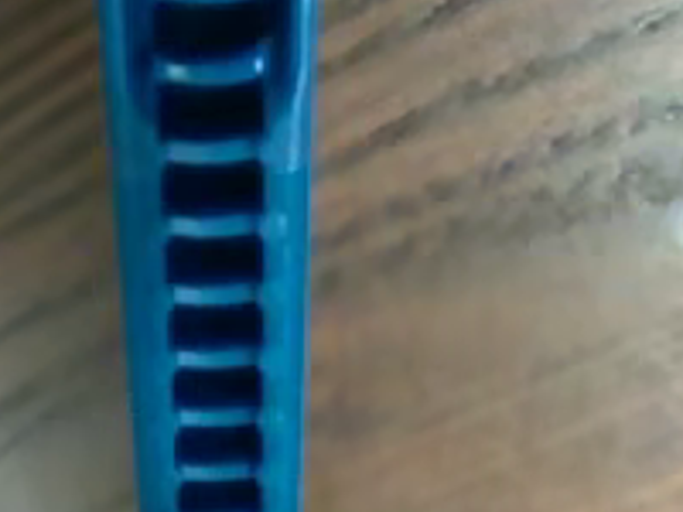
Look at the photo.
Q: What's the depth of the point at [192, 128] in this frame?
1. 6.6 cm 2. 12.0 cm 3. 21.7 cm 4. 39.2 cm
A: 1
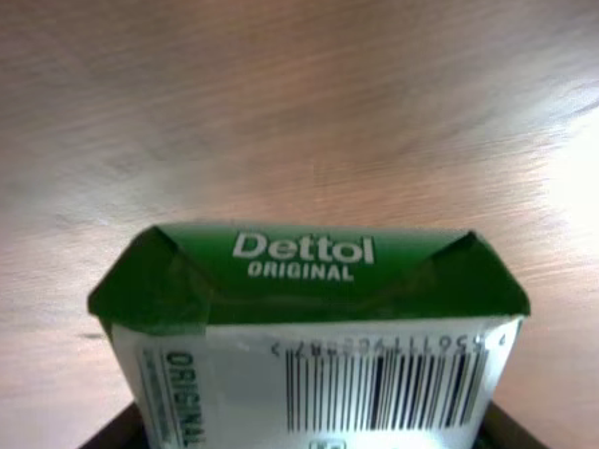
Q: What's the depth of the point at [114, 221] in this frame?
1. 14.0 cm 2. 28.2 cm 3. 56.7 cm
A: 1
